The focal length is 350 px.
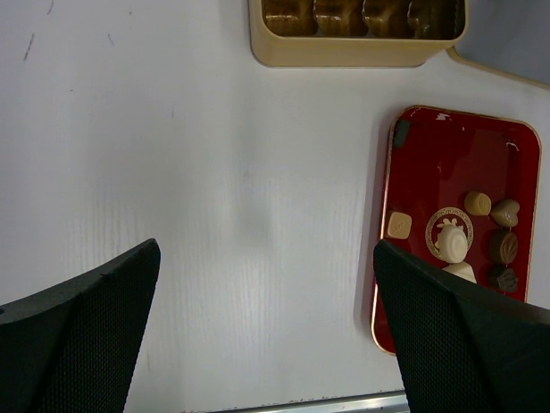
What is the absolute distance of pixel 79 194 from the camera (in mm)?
296

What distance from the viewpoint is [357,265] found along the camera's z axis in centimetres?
34.1

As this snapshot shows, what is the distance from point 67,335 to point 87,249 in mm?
242

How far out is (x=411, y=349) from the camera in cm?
11.2

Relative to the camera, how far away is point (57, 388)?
7.9 centimetres

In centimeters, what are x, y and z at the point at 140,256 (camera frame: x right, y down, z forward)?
(-5.0, 1.8, 12.9)

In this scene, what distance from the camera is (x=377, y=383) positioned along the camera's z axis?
13.68 inches

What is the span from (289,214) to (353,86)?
138 mm

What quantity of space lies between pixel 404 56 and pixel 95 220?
0.311m

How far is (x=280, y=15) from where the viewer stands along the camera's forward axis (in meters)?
0.315

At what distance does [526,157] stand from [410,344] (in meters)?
0.344

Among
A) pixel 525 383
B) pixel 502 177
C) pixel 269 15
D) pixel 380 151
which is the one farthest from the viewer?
pixel 502 177

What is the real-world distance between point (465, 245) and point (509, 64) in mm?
196

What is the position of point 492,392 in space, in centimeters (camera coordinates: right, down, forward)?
(4.5, 3.9, 7.2)

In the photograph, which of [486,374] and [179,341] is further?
[179,341]

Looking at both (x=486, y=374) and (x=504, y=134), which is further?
(x=504, y=134)

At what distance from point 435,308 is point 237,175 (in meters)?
0.243

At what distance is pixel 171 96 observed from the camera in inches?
12.13

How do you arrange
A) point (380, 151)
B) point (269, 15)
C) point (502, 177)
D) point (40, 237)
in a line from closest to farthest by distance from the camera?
1. point (40, 237)
2. point (269, 15)
3. point (380, 151)
4. point (502, 177)

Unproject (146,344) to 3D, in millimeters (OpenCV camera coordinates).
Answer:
(-113, 122, 307)

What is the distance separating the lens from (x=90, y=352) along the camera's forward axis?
9.3 cm

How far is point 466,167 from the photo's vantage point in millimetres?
359

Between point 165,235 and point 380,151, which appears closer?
point 165,235
